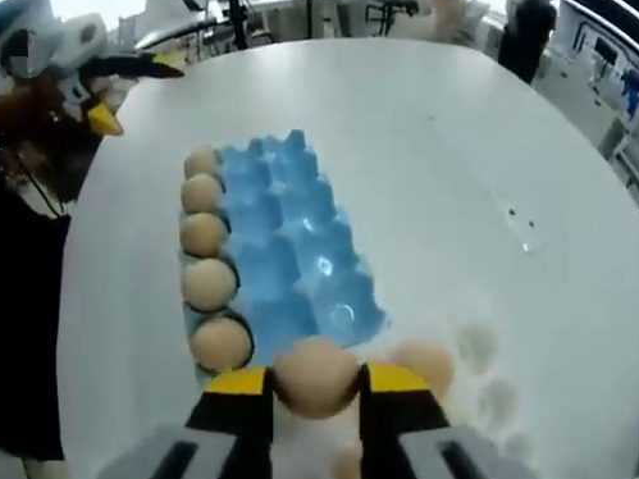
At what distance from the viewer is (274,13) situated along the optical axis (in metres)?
1.999

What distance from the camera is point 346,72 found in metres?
0.477

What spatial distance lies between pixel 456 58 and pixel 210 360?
0.911 metres

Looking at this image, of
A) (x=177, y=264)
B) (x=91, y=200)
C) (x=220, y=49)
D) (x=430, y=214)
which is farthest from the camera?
(x=220, y=49)

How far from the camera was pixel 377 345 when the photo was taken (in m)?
0.170

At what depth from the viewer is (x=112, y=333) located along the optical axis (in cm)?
19.9

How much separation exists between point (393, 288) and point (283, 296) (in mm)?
96

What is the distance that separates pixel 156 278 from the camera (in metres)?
0.233

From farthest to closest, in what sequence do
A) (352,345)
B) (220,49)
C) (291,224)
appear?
1. (220,49)
2. (291,224)
3. (352,345)

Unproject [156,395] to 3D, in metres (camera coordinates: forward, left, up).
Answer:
(0.173, 0.140, -0.134)

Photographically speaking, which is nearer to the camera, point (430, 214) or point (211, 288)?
point (211, 288)

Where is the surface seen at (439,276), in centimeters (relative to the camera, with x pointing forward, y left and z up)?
(23.4, -11.3, -3.4)

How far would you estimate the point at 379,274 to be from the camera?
0.235 m

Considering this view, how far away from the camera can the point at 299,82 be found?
44.8 centimetres

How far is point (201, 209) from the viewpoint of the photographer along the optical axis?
220 mm

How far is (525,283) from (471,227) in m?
0.089

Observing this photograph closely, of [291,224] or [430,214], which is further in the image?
[430,214]

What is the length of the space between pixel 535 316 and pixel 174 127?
570 mm

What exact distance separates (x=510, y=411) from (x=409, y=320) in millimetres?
118

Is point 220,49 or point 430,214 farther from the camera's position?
point 220,49

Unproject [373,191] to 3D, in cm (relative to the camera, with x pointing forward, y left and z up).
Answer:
(29.0, -5.9, 5.3)

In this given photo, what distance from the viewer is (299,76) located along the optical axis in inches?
18.33

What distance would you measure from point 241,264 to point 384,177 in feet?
0.633
